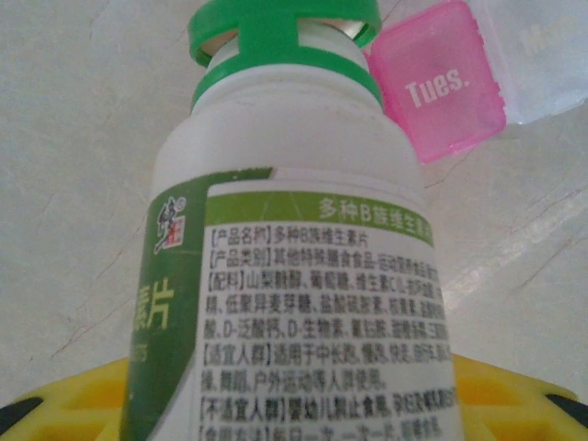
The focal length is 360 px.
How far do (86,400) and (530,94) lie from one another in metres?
0.131

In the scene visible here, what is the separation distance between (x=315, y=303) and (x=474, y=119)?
0.288ft

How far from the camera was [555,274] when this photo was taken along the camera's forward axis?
12.9cm

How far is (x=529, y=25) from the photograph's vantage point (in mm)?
96

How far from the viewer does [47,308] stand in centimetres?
15.1

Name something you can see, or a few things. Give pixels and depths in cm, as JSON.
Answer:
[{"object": "small white bottle", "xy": [303, 276], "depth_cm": 4.0}]

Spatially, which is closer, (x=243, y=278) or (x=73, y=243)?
(x=243, y=278)

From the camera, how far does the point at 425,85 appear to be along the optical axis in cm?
10.1

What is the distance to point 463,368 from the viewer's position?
7.1 cm

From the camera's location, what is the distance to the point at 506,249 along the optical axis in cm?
12.9

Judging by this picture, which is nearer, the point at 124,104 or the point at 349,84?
the point at 349,84

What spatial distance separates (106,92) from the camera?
0.132m

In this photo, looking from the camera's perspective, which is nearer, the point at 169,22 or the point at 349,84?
the point at 349,84

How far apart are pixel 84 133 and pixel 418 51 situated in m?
0.120

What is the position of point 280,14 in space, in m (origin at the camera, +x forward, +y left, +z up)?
(0.058, 0.001, 0.034)

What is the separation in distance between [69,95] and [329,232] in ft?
0.440

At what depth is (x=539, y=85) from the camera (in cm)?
10.0

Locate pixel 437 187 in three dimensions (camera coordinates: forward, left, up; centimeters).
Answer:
(12.7, -5.3, 1.2)
